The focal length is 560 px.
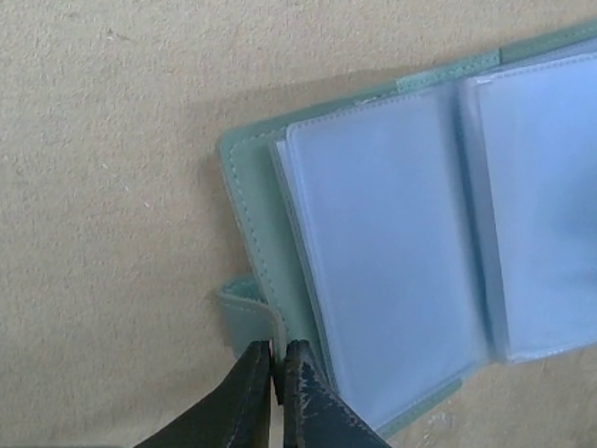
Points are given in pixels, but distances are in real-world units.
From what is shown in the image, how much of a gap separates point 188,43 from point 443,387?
5.06 inches

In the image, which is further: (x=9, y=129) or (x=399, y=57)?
(x=399, y=57)

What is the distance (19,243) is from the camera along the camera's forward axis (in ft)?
0.482

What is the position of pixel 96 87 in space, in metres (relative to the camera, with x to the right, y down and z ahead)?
(-0.053, -0.035, 0.148)

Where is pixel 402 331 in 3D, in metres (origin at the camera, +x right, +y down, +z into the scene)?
(0.031, 0.032, 0.164)

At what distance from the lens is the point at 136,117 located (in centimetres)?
15.2

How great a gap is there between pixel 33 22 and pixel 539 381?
20.5 cm

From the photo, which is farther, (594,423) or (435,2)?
(594,423)

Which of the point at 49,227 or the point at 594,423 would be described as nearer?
the point at 49,227

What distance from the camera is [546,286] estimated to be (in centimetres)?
17.5

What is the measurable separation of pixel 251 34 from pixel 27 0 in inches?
2.23

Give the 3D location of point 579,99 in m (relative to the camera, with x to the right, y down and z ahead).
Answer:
(0.084, -0.037, 0.165)

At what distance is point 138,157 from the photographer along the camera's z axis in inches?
6.05

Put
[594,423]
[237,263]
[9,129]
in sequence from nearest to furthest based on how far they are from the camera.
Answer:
[9,129]
[237,263]
[594,423]

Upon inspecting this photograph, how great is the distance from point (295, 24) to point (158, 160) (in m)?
0.055

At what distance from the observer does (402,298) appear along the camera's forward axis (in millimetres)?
164

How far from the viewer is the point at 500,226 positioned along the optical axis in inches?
6.72

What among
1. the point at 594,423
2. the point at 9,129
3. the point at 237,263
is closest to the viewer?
the point at 9,129

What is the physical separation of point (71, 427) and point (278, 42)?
0.125 m

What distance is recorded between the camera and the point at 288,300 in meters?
0.155

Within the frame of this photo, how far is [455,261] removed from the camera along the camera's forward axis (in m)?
0.173

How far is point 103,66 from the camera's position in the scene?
14.8 cm

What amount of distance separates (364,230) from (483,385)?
88mm
